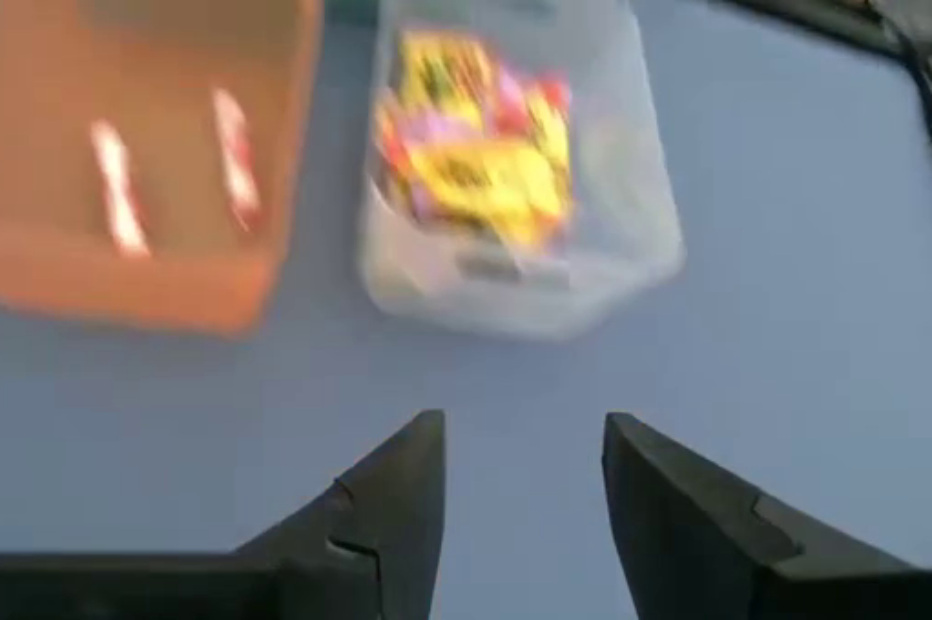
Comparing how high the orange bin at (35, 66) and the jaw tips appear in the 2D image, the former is higher.
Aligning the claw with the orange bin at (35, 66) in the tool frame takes 21 centimetres to the left and 7 centimetres up.
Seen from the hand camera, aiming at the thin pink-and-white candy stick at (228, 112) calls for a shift up.
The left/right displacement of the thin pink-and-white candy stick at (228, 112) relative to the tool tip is 14 centimetres to the left.
